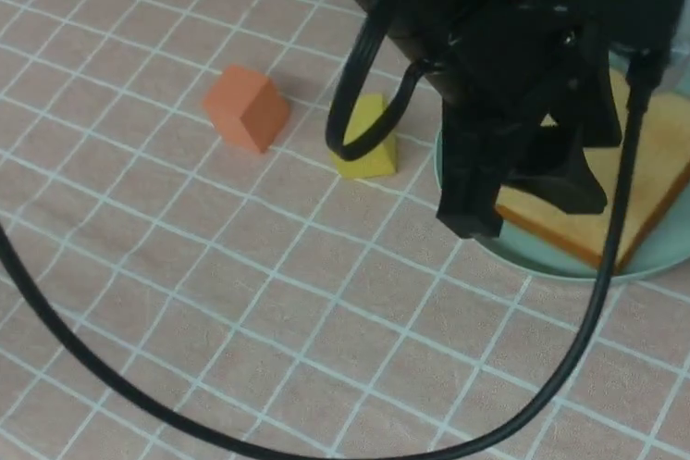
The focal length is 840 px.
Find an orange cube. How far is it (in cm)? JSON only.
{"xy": [246, 108], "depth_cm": 52.3}
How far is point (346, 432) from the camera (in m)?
0.451
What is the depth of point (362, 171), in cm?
52.0
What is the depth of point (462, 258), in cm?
48.3
